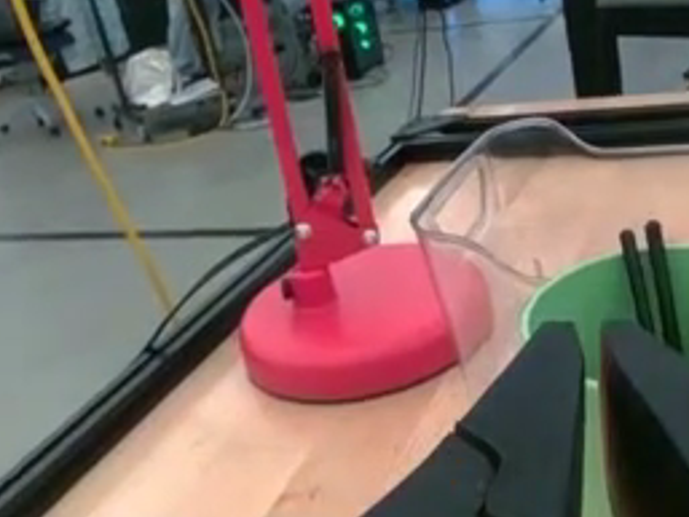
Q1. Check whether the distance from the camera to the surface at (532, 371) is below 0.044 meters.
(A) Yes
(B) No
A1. (B)

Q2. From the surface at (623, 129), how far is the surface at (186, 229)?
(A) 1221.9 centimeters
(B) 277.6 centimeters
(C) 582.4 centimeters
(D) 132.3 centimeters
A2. (B)

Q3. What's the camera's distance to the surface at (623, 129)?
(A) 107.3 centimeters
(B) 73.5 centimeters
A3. (B)

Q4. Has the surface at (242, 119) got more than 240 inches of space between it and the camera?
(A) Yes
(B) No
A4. (B)

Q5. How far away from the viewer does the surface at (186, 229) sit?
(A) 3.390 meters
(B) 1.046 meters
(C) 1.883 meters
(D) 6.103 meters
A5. (A)

